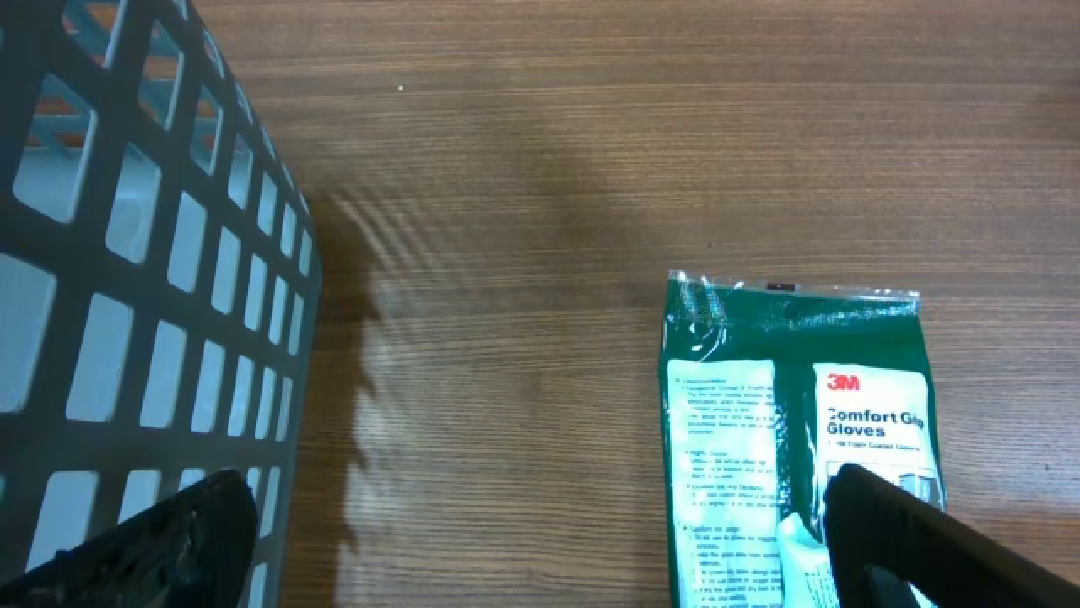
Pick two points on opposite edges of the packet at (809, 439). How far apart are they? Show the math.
Real size ≈ 13.1 cm
Opposite edges: (664, 439), (935, 439)
Size in the image = 935 − 664 = 271 px
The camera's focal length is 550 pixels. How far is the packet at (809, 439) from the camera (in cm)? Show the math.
Distance from the camera = focal length × real size / size in the image = 550 × 13.1 / 271 = 26.6 cm
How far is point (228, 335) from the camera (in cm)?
17.8
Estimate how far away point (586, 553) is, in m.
0.26
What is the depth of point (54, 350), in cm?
10.8
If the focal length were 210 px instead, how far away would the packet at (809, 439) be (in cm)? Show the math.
Distance from the camera = focal length × real size / size in the image = 210 × 13.1 / 271 = 10.2 cm
